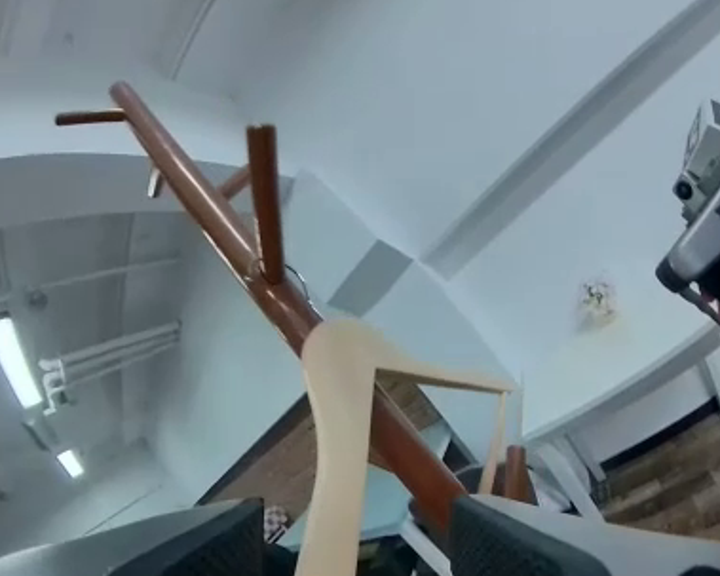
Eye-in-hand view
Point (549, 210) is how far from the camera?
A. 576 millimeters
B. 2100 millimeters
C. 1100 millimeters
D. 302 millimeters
C
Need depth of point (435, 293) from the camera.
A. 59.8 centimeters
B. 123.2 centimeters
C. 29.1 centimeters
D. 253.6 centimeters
B
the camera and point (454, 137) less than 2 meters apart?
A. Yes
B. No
A
